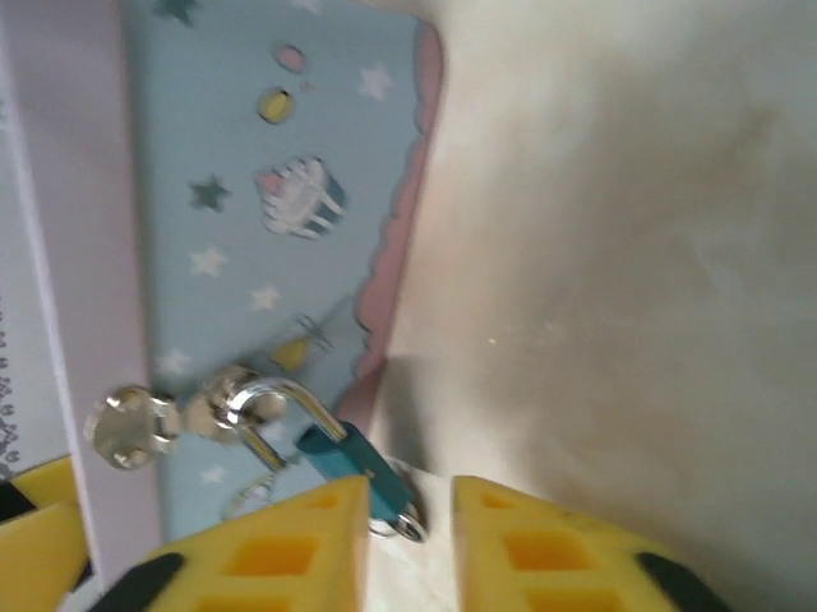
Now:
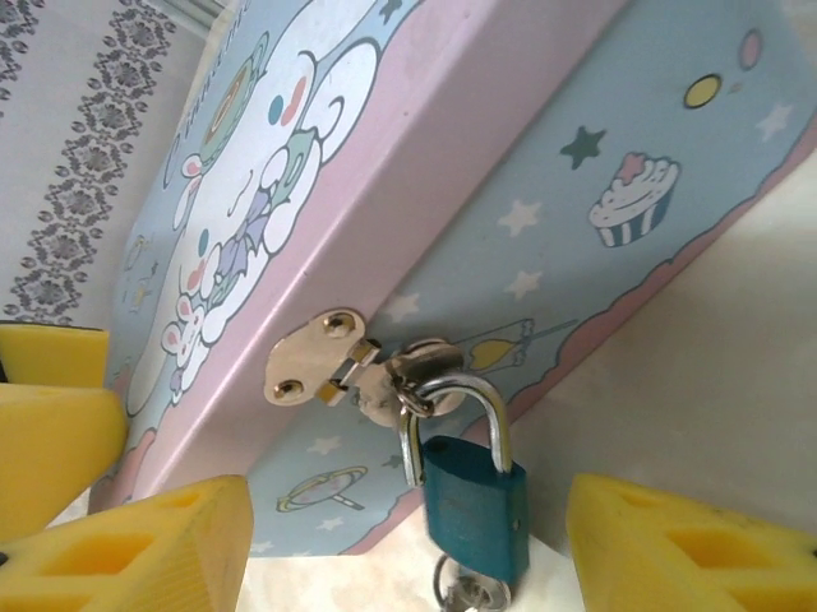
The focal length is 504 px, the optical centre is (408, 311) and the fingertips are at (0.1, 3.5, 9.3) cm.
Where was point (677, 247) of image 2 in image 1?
[386, 204]
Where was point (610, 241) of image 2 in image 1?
[313, 234]
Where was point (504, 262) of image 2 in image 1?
[230, 293]
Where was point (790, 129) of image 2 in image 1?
[398, 76]
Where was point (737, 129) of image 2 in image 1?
[347, 105]
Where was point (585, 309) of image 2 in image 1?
[346, 285]
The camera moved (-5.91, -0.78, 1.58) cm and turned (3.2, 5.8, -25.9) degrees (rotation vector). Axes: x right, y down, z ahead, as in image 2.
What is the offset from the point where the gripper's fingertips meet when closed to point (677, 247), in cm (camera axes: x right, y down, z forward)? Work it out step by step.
Match in image 1: (386, 204)
Lens distortion: small
With the camera's turn undone = (386, 204) rotated by (-3.2, -5.8, 25.9) degrees = (379, 222)
Parallax in x = 379 - 677 = -298 px
Pixels from centre = 379 - 408 = -29 px
Depth = (focal length · move right - pixels from centre · move ahead) / parallax = (504 · (-5.91) - (-29) · 1.58) / (-298) = (-2978.64 - (-45.82)) / (-298) = -2932.82 / (-298) = 9.8 cm
Right of the camera = (x - centre x) · depth / focal length = (677 - 408) · 9.8 / 504 = 5.2 cm
Down from the camera = (y - centre y) · depth / focal length = (247 - 311) · 9.8 / 504 = -1.2 cm
From the fingertips = (right, down, depth) - fingertips = (5.2, -1.2, 9.8) - (0.1, 3.5, 9.3) = (5.1, -4.7, 0.5) cm
Between the fingers? no
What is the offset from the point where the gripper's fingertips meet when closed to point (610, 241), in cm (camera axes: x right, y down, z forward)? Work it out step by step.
Match in image 1: (313, 234)
Lens distortion: small
With the camera's turn undone = (313, 234) rotated by (-3.2, -5.8, 25.9) degrees = (300, 215)
Parallax in x = 300 - 610 = -310 px
Pixels from centre = 300 - 408 = -108 px
Depth = (focal length · move right - pixels from centre · move ahead) / parallax = (504 · (-5.91) - (-108) · 1.58) / (-310) = (-2978.64 - (-170.64)) / (-310) = -2808 / (-310) = 9.1 cm
Right of the camera = (x - centre x) · depth / focal length = (610 - 408) · 9.1 / 504 = 3.6 cm
Down from the camera = (y - centre y) · depth / focal length = (241 - 311) · 9.1 / 504 = -1.3 cm
From the fingertips = (right, down, depth) - fingertips = (3.6, -1.3, 9.1) - (0.1, 3.5, 9.3) = (3.5, -4.8, -0.2) cm
Between the fingers? no
